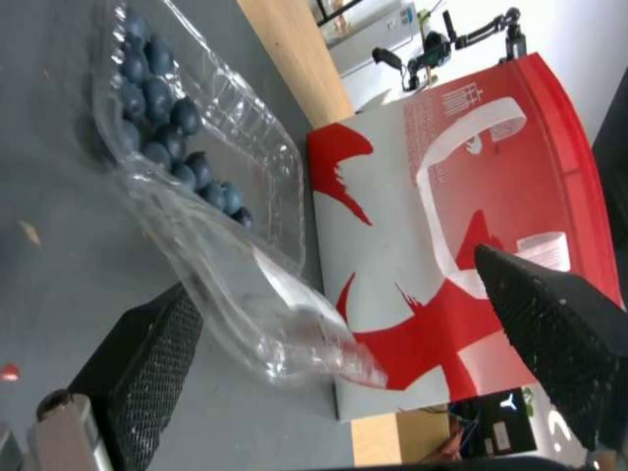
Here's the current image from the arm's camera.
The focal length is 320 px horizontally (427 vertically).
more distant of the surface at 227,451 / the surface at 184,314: the surface at 227,451
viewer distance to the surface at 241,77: 12.4 inches
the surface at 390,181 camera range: 14.5 inches
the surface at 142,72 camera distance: 7.5 inches
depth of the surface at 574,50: 115.3 inches
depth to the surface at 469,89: 13.9 inches
